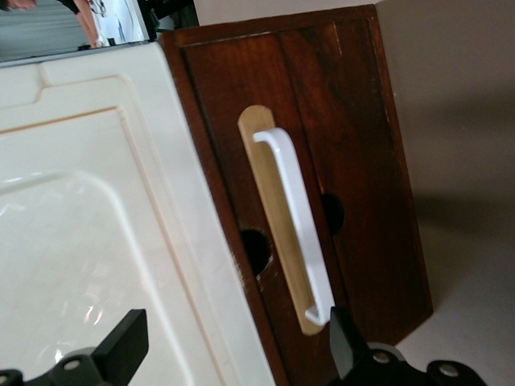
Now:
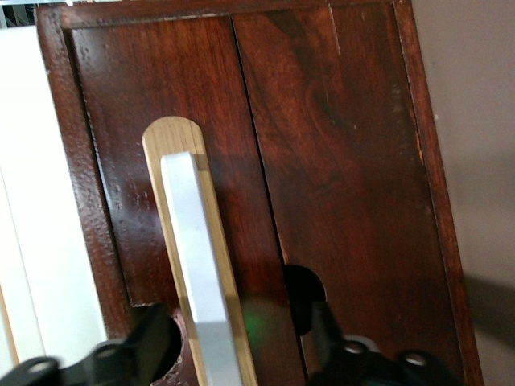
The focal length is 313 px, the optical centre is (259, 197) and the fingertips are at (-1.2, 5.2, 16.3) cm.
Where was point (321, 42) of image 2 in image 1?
[330, 48]
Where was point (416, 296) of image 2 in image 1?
[389, 205]
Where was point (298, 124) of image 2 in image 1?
[322, 104]
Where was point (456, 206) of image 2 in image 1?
[406, 149]
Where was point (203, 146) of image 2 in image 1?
[274, 123]
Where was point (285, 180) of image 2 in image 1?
[318, 141]
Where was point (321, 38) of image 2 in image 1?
[330, 45]
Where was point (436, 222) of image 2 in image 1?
[397, 160]
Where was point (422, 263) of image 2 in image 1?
[391, 186]
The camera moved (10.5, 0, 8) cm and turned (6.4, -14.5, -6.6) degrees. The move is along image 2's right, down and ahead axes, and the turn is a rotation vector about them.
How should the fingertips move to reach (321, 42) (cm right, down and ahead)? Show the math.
Same point in image 1: (330, 48)
Lens distortion: small
Without the rotation = (330, 48) rotated by (-6.4, 14.5, 6.6) degrees = (431, 91)
Shift in x = 431 - 321 = 110 px
Pixels from centre = 431 - 259 = 172 px
Depth = (focal length * move right - pixels from centre * move ahead) / shift = (313 * 10.5 - 172 * 8) / 110 = (3286.5 - 1376) / 110 = 1910.5 / 110 = 17.4 cm
Right of the camera = (x - centre x) * depth / focal length = (321 - 259) * 17.4 / 313 = 3.4 cm
Down from the camera = (y - centre y) * depth / focal length = (42 - 197) * 17.4 / 313 = -8.6 cm
Offset = (right, down, depth) - fingertips = (3.4, -8.6, 17.4) - (-1.2, 5.2, 16.3) = (4.6, -13.8, 1.1) cm
Would closing now pinch that exact spot? no
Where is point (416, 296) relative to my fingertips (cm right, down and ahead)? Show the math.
Same point in image 1: (389, 205)
Lens distortion: small
Without the rotation = (389, 205) rotated by (-6.4, 14.5, 6.6) degrees = (493, 267)
Shift in x = 493 - 416 = 77 px
Pixels from centre = 493 - 259 = 234 px
Depth = (focal length * move right - pixels from centre * move ahead) / shift = (313 * 10.5 - 234 * 8) / 77 = (3286.5 - 1872) / 77 = 1414.5 / 77 = 18.4 cm
Right of the camera = (x - centre x) * depth / focal length = (416 - 259) * 18.4 / 313 = 9.2 cm
Down from the camera = (y - centre y) * depth / focal length = (296 - 197) * 18.4 / 313 = 5.8 cm
Offset = (right, down, depth) - fingertips = (9.2, 5.8, 18.4) - (-1.2, 5.2, 16.3) = (10.4, 0.6, 2.1) cm
Would closing now pinch that exact spot? no
